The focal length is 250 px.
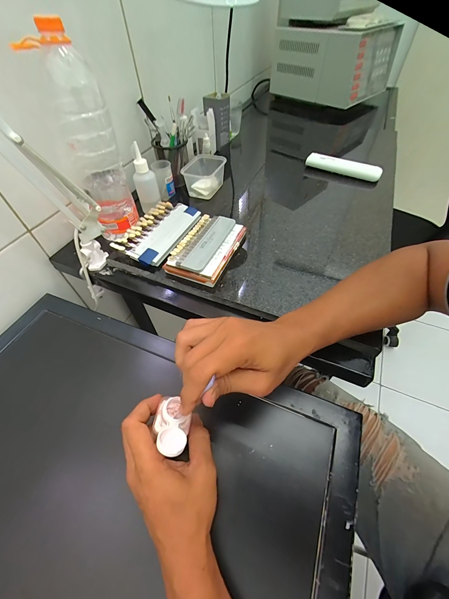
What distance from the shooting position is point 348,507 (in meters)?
0.296

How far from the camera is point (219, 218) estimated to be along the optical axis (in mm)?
485

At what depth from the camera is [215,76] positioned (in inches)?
33.23

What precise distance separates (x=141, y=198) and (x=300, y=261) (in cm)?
37.2

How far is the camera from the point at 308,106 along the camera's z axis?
1.059 metres

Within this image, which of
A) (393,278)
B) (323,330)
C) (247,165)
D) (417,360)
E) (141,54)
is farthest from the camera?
(247,165)

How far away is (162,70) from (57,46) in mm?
404

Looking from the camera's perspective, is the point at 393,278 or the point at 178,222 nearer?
the point at 393,278

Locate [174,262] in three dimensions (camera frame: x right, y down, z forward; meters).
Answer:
(-0.084, -0.064, 0.417)

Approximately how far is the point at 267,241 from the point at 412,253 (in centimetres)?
23.1

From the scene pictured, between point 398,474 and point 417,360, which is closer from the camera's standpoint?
point 398,474

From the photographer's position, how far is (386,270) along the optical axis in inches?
13.13

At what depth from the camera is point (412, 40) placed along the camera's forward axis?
105.0cm

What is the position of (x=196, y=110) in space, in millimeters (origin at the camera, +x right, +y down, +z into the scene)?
(-82, -554, 714)

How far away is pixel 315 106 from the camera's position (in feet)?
3.445

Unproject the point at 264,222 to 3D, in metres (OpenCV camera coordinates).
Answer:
(0.082, -0.159, 0.511)

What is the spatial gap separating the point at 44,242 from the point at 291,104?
3.845 feet

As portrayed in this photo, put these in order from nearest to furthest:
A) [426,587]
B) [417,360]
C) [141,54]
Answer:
1. [426,587]
2. [141,54]
3. [417,360]

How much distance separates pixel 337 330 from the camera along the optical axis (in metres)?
0.299

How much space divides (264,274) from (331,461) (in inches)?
10.93

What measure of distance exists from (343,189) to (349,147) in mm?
869

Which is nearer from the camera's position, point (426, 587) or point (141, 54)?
point (426, 587)

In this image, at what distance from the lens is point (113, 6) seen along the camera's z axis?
489 mm
